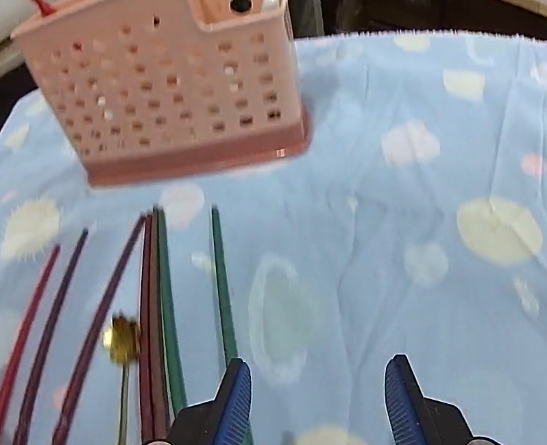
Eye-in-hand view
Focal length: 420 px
How far off is the pink perforated utensil caddy at column 171, row 80 from whoever took this picture?
A) 258mm
B) 130mm
A

Where along the depth axis is point column 375, row 200, counting from the camera?
A) 542mm
B) 249mm
B

Please determine how far apart point column 438, row 195 and the pink perforated utensil caddy at column 171, row 80 are.
A) 41mm
B) 86mm
C) 181mm
D) 19mm
C

How far away does point column 24, row 388 sit from the point where this was shot?
A) 376mm
B) 119mm
C) 211mm
D) 671mm
C

Is the separation between point column 199, row 61 and the camera under 100mm?
A) No
B) Yes
A

